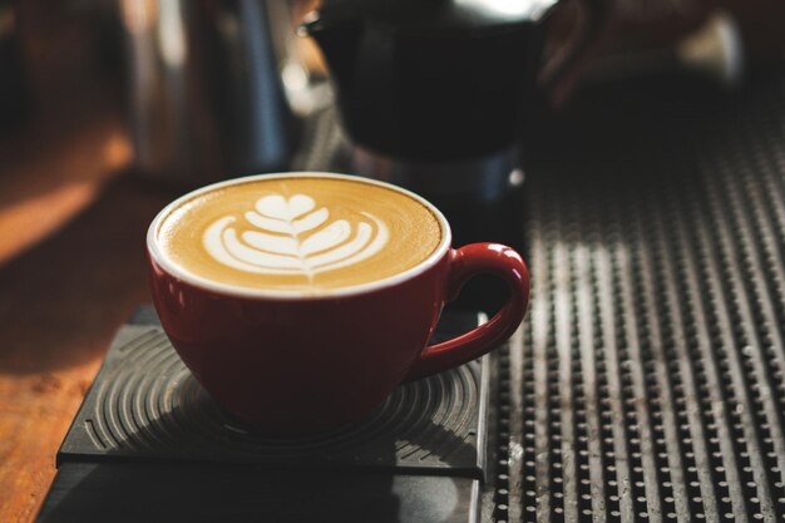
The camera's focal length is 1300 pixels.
[request] Jaw opening for the cup handle @ 497,322, in millimeters?
[reply] 26
[request] What would you say the width of the red ceramic cup @ 327,335 is, in millimeters?
[reply] 108
[request] Let me know the length of the rim of cup @ 292,294. (in millimeters)
[reply] 93
